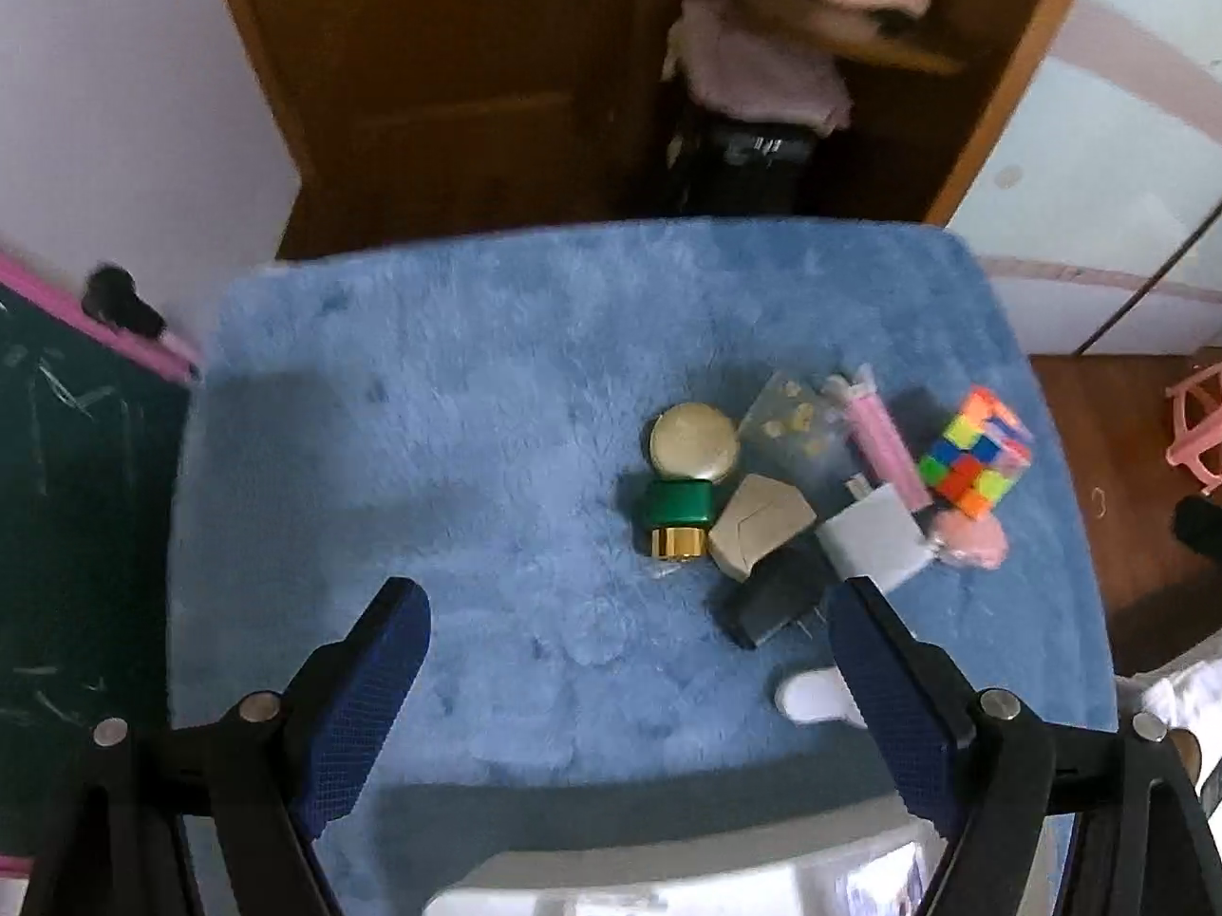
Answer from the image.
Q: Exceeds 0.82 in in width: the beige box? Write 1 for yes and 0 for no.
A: 1
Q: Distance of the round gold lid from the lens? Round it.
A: about 14 in
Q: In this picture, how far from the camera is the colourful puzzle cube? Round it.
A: about 12 in
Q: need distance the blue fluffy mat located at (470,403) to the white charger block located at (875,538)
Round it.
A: about 10 in
